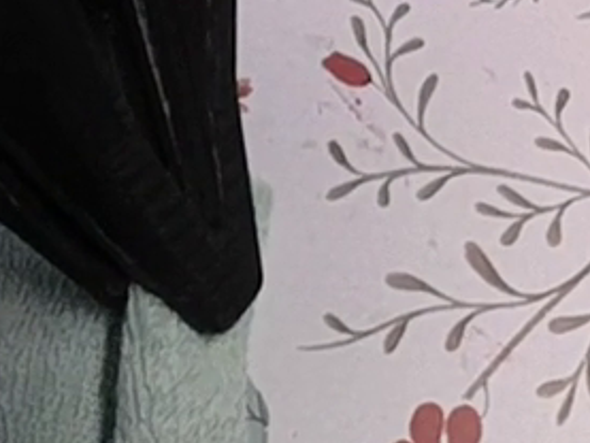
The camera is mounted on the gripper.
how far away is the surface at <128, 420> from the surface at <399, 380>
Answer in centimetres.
~4.6 centimetres

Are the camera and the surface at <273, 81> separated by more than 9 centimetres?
yes

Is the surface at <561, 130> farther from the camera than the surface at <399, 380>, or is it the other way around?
the surface at <561, 130>

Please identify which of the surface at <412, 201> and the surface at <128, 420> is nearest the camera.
the surface at <128, 420>

